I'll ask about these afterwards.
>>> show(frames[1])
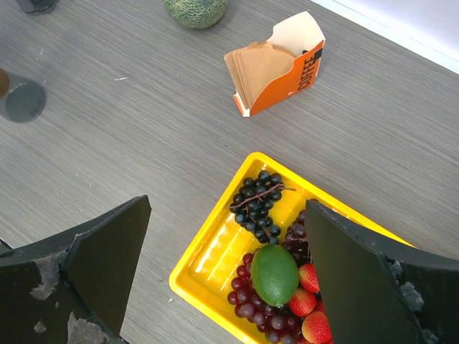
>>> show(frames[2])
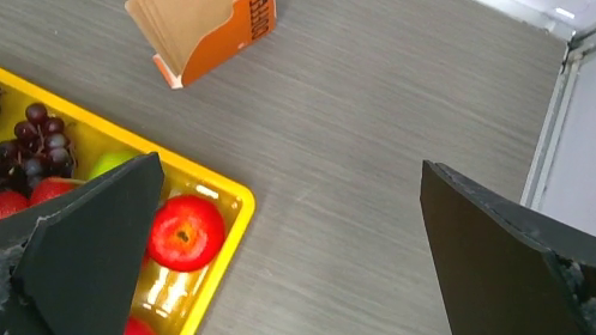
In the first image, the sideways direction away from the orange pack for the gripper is left.
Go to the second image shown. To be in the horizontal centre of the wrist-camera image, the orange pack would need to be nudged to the right.
